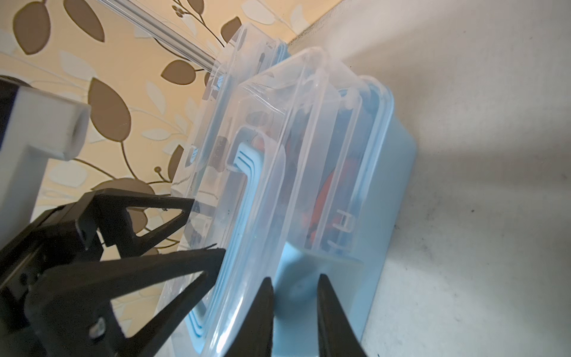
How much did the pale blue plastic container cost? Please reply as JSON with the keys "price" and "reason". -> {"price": null, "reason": "The photo doesn't show what the container cost, so I can't tell."}
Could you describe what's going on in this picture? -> Black gripper fingers reach in from the left and bottom towards clear and pale blue plastic containers. The containers sit on a light grey surface, and behind them is a beige backdrop patterned with brown and white leaves. The whole view is tilted.
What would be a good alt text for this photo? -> Black gripper fingers beside clear and light blue plastic containers, with a leaf-patterned backdrop behind.
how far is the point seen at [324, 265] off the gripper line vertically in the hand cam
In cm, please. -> Go 0.7 cm up.
